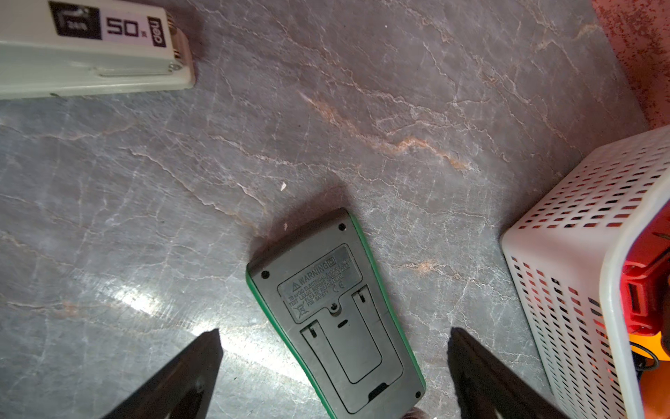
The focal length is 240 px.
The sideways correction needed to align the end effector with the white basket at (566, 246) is 19 centimetres right.
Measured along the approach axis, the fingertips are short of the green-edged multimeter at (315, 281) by 6 centimetres.
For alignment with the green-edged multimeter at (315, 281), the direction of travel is left.
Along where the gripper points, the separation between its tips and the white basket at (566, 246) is 9 centimetres.
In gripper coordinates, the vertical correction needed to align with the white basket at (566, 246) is 2 centimetres down.
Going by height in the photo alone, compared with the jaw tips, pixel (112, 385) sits lower.
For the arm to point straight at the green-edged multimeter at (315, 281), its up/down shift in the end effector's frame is 3 centimetres down.
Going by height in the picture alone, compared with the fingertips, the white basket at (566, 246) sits higher.
